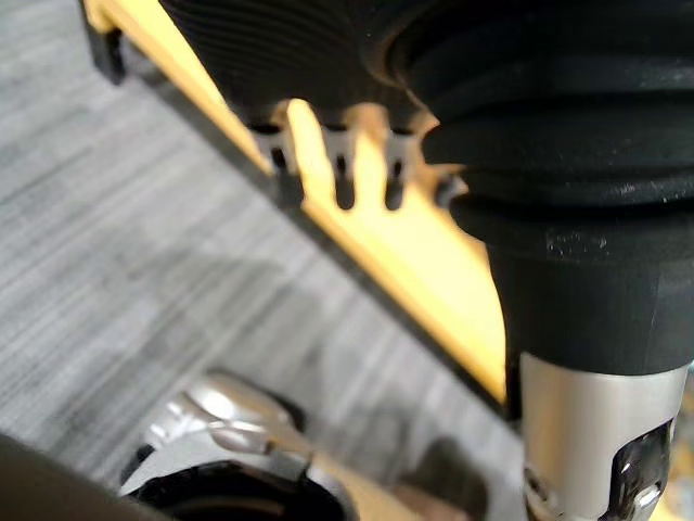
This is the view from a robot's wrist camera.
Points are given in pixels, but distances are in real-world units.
> Please determine how far apart point (64, 388) and point (629, 497) are.
56 cm
> What depth would a depth sensor at the camera report for point (256, 337)?
53 cm
> Which of point (629, 497) and point (178, 275) is the camera farther from?
point (178, 275)
> Checking: how far is point (64, 388) from my camera right now?
41 cm
> please estimate depth for point (13, 309)
41 cm
> Work out how far point (551, 434) is from the camera's viewpoint.
7 cm
> Quick one: depth of point (86, 455)?
41 cm
> Work out how far point (13, 309) is from point (178, 275).
19 cm
